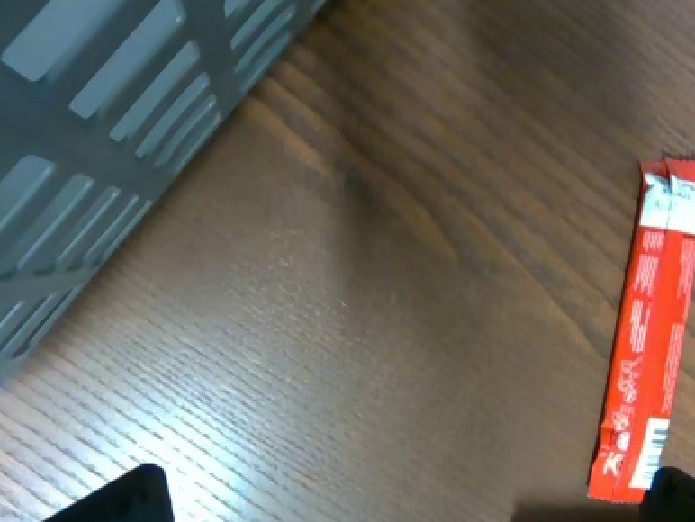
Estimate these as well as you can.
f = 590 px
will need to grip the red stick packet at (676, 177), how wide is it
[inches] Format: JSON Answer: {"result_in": 1.1}
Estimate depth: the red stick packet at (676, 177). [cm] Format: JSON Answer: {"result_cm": 26.1}
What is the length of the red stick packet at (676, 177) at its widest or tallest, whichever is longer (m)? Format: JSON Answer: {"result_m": 0.157}
